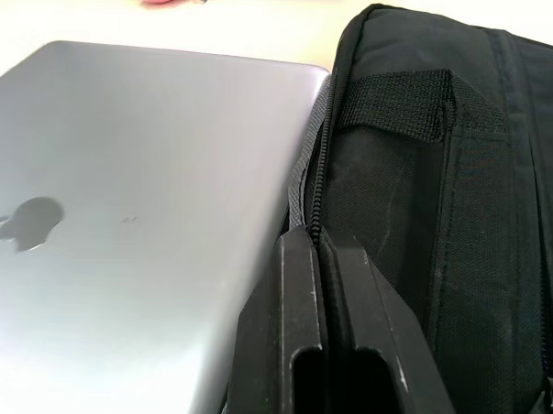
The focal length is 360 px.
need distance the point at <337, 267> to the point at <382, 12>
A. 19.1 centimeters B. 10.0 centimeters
A. 19.1 centimeters
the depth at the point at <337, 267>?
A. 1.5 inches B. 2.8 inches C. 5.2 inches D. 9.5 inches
B. 2.8 inches
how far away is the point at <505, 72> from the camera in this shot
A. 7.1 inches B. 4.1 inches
A. 7.1 inches
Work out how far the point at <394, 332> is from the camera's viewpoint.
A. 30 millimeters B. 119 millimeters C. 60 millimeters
C. 60 millimeters
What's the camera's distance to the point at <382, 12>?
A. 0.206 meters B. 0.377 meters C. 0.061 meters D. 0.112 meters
A. 0.206 meters
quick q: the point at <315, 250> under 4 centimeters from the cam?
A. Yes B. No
B. No
